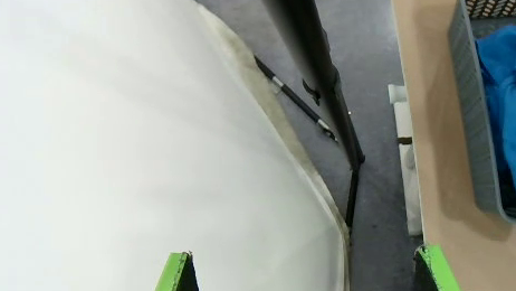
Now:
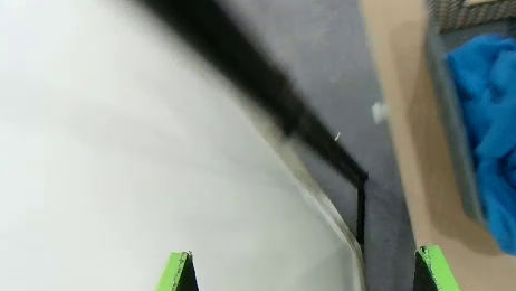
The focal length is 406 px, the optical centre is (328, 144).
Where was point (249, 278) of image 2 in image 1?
[245, 250]
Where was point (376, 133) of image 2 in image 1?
[379, 117]
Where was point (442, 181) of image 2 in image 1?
[454, 169]
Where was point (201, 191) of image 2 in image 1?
[203, 156]
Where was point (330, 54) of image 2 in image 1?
[336, 34]
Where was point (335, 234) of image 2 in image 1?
[325, 214]
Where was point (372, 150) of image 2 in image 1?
[369, 135]
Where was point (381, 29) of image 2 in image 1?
[406, 9]
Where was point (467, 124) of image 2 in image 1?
[490, 112]
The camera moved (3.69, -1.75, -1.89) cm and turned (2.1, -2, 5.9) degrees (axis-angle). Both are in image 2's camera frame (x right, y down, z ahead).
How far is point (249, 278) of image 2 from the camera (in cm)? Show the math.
Match in image 1: (245, 250)
Lens distortion: too large to triangulate
Depth ≈ 59.4 cm
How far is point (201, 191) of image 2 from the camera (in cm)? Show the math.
Match in image 1: (203, 156)
Lens distortion: small
Corrected for the turn = (203, 156) rotated by (-2.1, 2, -5.9) degrees = (221, 183)
Parallax in x = 221 - 201 = 20 px
Pixels from centre = 221 - 328 = -107 px
Depth = (focal length * move right - pixels from centre * move ahead) / parallax = (406 * 3.69 - (-107) * (-1.89)) / 20 = (1498.14 - 202.23) / 20 = 1295.91 / 20 = 64.8 cm
